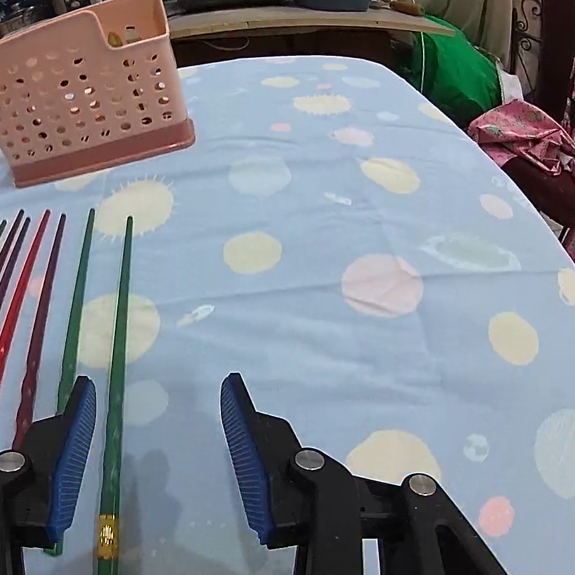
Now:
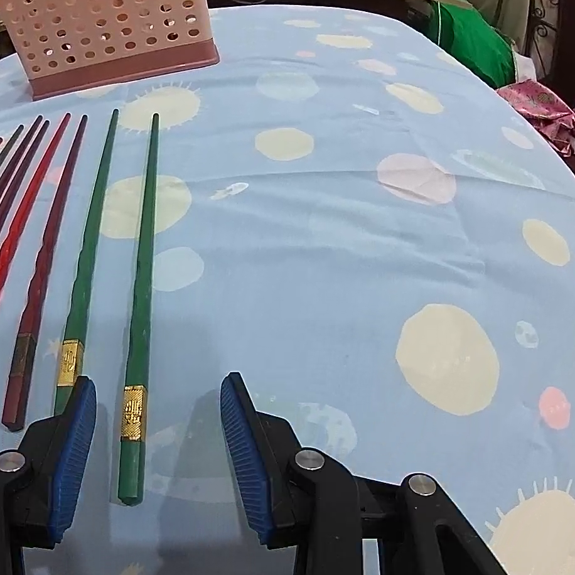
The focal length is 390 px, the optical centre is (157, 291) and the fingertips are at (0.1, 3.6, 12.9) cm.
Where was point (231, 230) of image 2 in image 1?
[195, 361]
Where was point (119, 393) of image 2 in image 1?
[96, 520]
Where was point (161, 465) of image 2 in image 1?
out of view
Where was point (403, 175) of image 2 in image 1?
[368, 284]
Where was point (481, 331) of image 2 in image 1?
[427, 452]
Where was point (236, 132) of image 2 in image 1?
[206, 240]
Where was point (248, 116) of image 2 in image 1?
[219, 218]
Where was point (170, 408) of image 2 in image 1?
[138, 531]
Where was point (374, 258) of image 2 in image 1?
[327, 388]
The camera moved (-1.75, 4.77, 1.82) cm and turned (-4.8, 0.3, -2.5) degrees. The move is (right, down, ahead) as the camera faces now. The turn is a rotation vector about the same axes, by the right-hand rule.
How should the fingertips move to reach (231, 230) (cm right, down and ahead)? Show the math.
Match in image 1: (195, 361)
Lens distortion: small
With the camera's turn undone = (195, 361) rotated by (4.8, -0.3, 2.5) degrees = (190, 329)
Parallax in y = 329 - 230 = 99 px
Pixels from centre = 329 - 291 = 38 px
Depth = (focal length * move down - pixels from centre * move ahead) / parallax = (390 * 4.77 - 38 * 1.82) / 99 = (1860.3 - 69.16) / 99 = 1791.14 / 99 = 18.1 cm
Right of the camera = (x - centre x) * depth / focal length = (231 - 157) * 18.1 / 390 = 3.4 cm
Down from the camera = (y - centre y) * depth / focal length = (230 - 291) * 18.1 / 390 = -2.8 cm
Offset = (right, down, depth) - fingertips = (3.4, -2.8, 18.1) - (0.1, 3.6, 12.9) = (3.3, -6.4, 5.2) cm
Between the fingers? no
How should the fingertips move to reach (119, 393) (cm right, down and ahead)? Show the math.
Match in image 1: (96, 520)
Lens distortion: too large to triangulate
Depth by eye ~ 13.8 cm
Right of the camera = (x - centre x) * depth / focal length = (119 - 157) * 13.8 / 390 = -1.3 cm
Down from the camera = (y - centre y) * depth / focal length = (393 - 291) * 13.8 / 390 = 3.6 cm
Offset = (right, down, depth) - fingertips = (-1.3, 3.6, 13.8) - (0.1, 3.6, 12.9) = (-1.4, 0.0, 0.9) cm
Between the fingers? maybe
